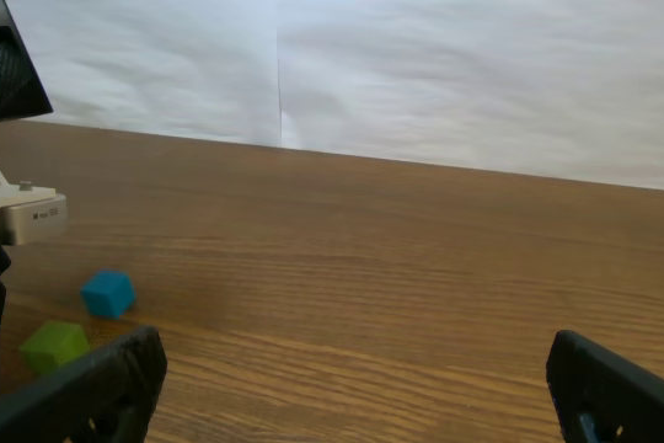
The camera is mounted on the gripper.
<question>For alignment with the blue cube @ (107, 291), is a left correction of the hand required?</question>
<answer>Yes</answer>
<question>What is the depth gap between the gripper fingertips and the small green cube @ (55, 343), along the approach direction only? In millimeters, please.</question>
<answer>124 millimeters</answer>
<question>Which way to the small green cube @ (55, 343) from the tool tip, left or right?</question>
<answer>Left</answer>
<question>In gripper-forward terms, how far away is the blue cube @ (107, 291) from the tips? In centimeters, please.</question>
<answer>18.2 centimeters</answer>
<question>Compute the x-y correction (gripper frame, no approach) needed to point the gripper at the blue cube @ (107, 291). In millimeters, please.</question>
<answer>202 millimeters left; 125 millimeters down</answer>
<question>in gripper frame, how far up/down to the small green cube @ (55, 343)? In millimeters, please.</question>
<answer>125 millimeters down</answer>
